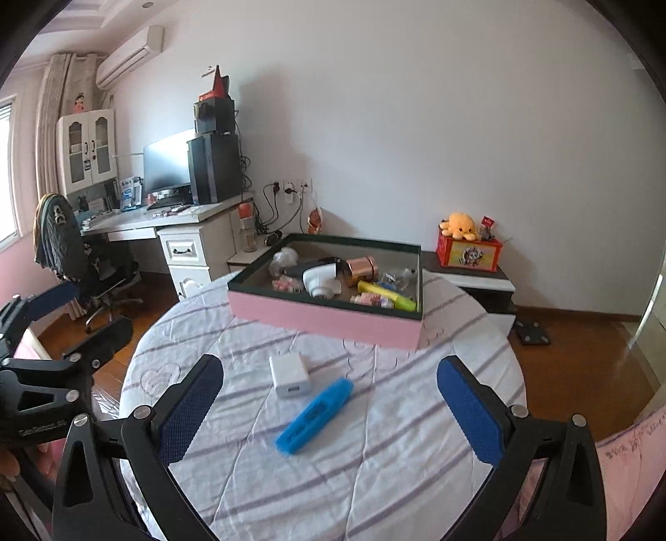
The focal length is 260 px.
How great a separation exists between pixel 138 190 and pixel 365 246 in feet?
6.749

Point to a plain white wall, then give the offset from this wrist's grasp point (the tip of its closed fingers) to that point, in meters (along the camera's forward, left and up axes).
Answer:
(416, 125), offset (0.964, -0.460, 0.870)

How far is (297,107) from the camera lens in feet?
3.826

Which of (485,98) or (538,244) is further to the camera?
(538,244)

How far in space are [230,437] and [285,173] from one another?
55.71 inches

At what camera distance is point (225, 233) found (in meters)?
1.231

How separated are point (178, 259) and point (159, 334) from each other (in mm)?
958

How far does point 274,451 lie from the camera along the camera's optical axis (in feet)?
0.650

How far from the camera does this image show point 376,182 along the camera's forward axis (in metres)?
1.295

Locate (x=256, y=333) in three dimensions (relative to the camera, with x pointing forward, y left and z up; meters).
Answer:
(0.351, 0.102, -0.068)

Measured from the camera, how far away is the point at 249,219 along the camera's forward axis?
1.257 meters

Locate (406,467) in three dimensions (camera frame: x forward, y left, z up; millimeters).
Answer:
(177, -69, -160)

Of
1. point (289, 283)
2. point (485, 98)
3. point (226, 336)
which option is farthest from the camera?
point (485, 98)

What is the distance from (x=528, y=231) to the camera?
3.901 ft

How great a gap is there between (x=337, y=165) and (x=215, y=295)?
1.114 metres

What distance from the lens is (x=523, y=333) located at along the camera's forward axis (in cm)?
126.0

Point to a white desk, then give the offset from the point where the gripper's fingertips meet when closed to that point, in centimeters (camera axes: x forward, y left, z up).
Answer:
(167, 225), offset (94.6, 80.5, 33.6)

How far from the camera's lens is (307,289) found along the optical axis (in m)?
0.402

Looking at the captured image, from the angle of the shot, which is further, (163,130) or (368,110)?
(163,130)
